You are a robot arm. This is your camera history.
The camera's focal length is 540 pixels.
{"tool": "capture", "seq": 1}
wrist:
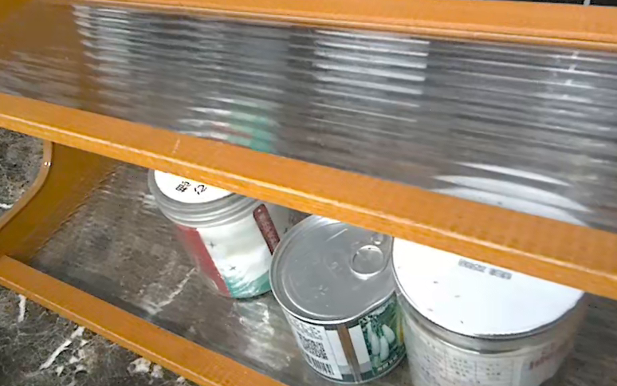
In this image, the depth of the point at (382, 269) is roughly 28.3 cm.
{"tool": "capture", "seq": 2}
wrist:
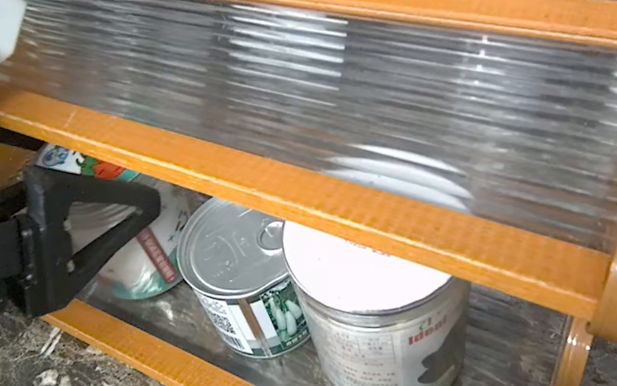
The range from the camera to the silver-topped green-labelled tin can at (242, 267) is 28.4 cm.
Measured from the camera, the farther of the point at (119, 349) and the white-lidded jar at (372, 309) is the point at (119, 349).
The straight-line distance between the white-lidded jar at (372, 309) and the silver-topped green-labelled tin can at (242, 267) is 9.8 cm.
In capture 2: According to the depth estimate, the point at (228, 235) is 30.0 cm from the camera.
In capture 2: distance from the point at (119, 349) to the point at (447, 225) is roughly 23.8 cm
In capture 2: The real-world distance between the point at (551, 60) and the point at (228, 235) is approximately 18.0 cm.
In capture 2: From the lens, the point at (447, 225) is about 17.4 cm away.
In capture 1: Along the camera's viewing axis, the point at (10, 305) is 44.0 cm out.
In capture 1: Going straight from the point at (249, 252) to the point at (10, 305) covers 23.5 cm.
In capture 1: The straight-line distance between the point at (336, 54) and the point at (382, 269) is 10.8 cm.
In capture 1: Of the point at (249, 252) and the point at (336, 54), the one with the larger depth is the point at (249, 252).
